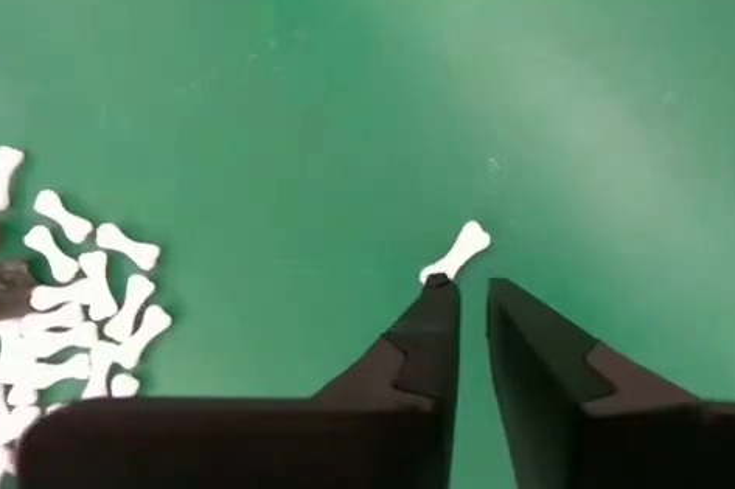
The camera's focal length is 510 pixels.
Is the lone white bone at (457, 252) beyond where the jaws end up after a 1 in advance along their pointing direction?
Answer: Yes.
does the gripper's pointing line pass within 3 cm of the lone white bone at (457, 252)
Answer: Yes.
